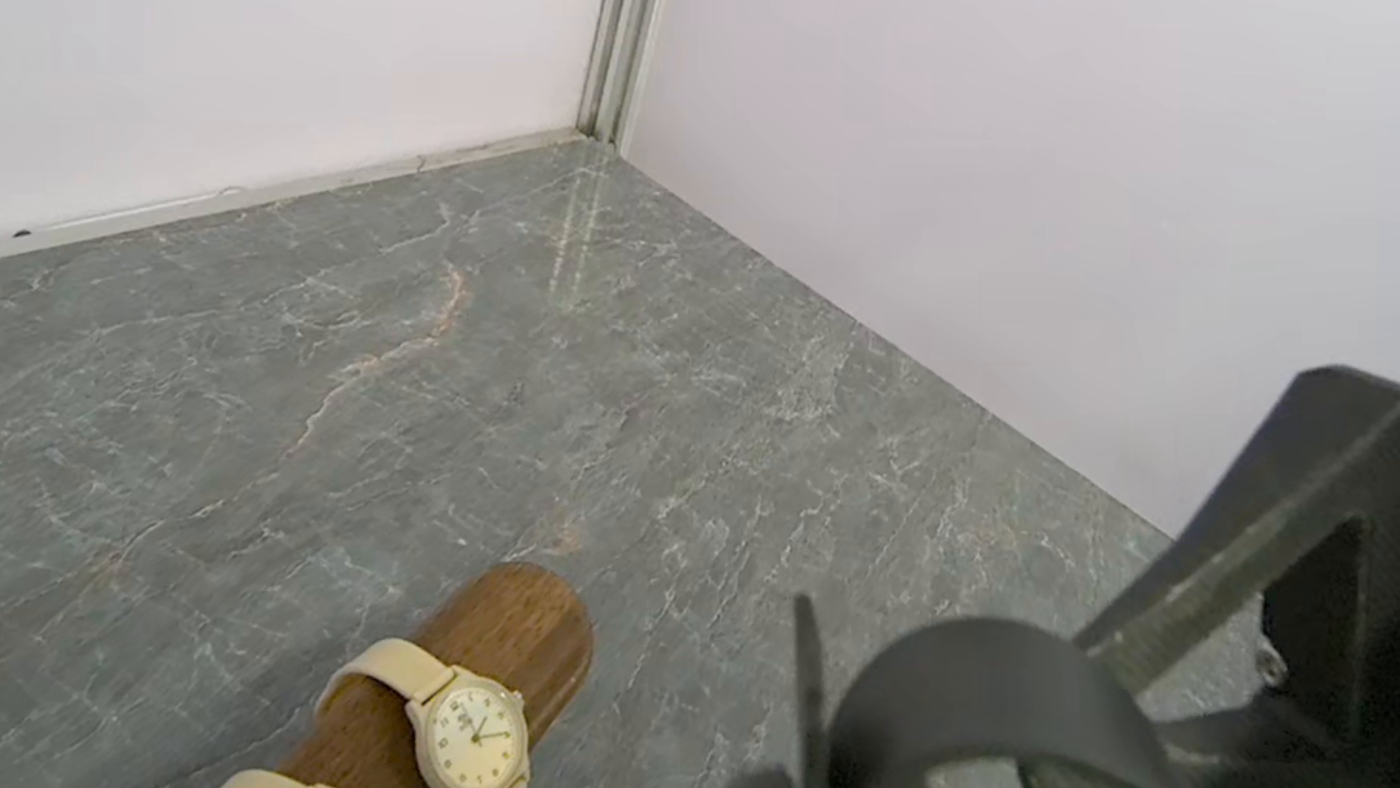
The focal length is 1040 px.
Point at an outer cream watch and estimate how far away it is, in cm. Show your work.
Position in the image: (471, 716)
Edges: (357, 656), (527, 780)
Size in the image = √((527 − 357)² + (780 − 656)²) = 210 px
True size ≈ 5.9 cm
Distance = focal length × true size ÷ size in the image = 1040 × 5.9 ÷ 210 = 29.2 cm
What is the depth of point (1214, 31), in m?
0.634
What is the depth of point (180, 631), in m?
0.388
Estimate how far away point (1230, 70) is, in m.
0.632
